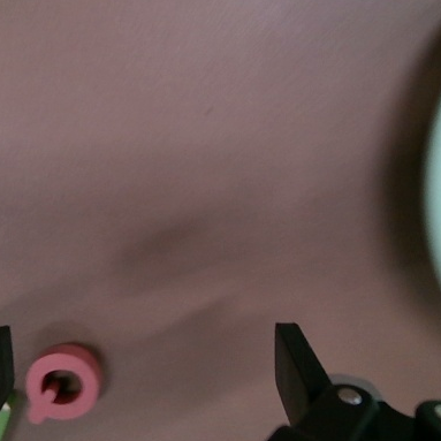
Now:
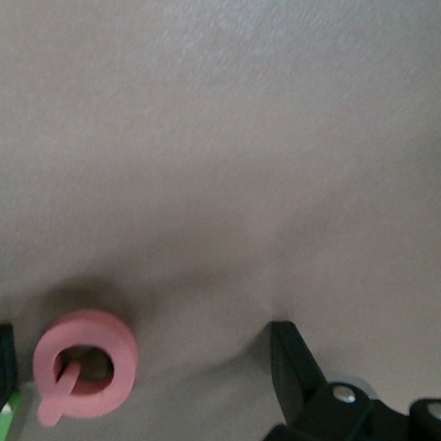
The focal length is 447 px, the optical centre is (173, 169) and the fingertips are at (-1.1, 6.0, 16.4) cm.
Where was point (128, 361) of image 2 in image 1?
[94, 383]
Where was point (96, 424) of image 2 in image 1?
[70, 423]
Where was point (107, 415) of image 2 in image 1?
[78, 417]
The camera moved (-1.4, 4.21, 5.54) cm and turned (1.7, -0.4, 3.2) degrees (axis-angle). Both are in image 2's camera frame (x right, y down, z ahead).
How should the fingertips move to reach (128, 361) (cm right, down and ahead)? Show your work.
Match in image 1: (94, 383)
Lens distortion: small
Corrected for the turn = (94, 383) rotated by (-1.7, 0.4, -3.2) degrees = (109, 403)
Parallax in y = 403 − 361 = 42 px
Pixels from centre = 403 − 169 = 234 px
Depth = (focal length × move down − pixels from centre × move ahead) / parallax = (447 × 4.21 − 234 × 5.54) / 42 = (1881.87 − 1296.36) / 42 = 585.51 / 42 = 13.9 cm
Right of the camera = (x − centre x) × depth / focal length = (128 − 173) × 13.9 / 447 = -1.4 cm
Down from the camera = (y − centre y) × depth / focal length = (361 − 169) × 13.9 / 447 = 6.0 cm
Offset = (right, down, depth) − fingertips = (-1.4, 6.0, 13.9) − (-1.1, 6.0, 16.4) = (-0.3, 0.0, -2.5) cm
Between the fingers? maybe
